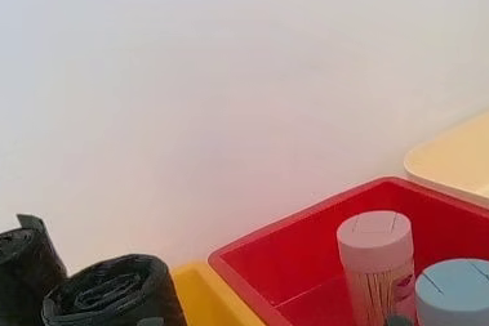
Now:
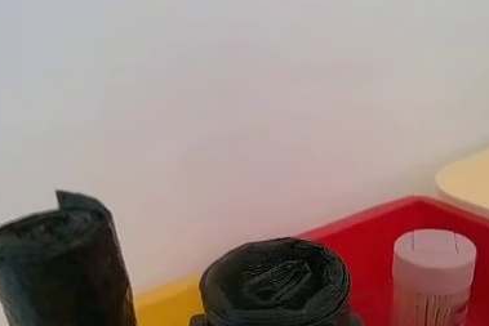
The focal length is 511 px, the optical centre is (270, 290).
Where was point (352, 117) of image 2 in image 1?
[323, 109]
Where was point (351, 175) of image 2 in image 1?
[331, 163]
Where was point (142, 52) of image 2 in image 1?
[108, 82]
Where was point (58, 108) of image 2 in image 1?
[43, 140]
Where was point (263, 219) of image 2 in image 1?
[247, 213]
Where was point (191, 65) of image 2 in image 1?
[154, 86]
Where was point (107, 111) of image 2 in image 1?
[85, 136]
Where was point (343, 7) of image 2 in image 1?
[296, 9]
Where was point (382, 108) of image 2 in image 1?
[354, 96]
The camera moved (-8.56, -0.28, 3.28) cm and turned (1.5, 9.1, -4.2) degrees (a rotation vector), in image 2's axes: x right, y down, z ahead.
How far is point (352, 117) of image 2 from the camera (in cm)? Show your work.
Same point in image 1: (323, 109)
Lens distortion: small
Without the rotation = (323, 109) rotated by (-1.5, -9.1, 4.2) degrees = (254, 126)
Parallax in x = 254 - 352 = -98 px
Pixels from centre = 254 - 270 = -16 px
Depth = (focal length · move right - pixels from centre · move ahead) / parallax = (511 · (-8.56) - (-16) · 3.28) / (-98) = (-4374.16 - (-52.48)) / (-98) = -4321.68 / (-98) = 44.1 cm
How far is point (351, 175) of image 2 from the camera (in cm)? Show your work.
Same point in image 1: (331, 163)
Lens distortion: small
Without the rotation = (331, 163) rotated by (-1.5, -9.1, 4.2) degrees = (258, 180)
Parallax in x = 258 - 351 = -93 px
Pixels from centre = 258 - 270 = -12 px
Depth = (focal length · move right - pixels from centre · move ahead) / parallax = (511 · (-8.56) - (-12) · 3.28) / (-93) = (-4374.16 - (-39.36)) / (-93) = -4334.8 / (-93) = 46.6 cm
